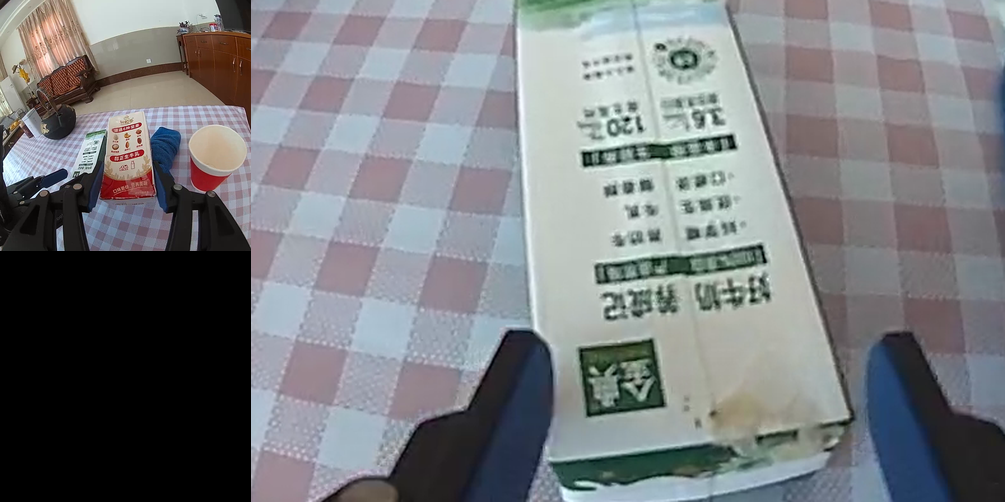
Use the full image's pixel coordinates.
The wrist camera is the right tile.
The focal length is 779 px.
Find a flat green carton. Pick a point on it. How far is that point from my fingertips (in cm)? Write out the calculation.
Where the fingertips would meet: at (698, 355), depth ≈ 13.1 cm
Flat green carton: at (662, 203), depth ≈ 15.2 cm
Forward = object depth - fingertip depth = 15.2 - 13.1 = 2.1 cm
Right of the fingertips ≈ -0.7 cm
Down from the fingertips ≈ -2.5 cm
Total distance = √(forward² + right² + down²) = √(2.1² + (-0.7)² + (-2.5)²) = 3.3 cm
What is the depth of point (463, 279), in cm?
17.9
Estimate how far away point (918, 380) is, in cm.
10.1
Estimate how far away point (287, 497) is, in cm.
13.9
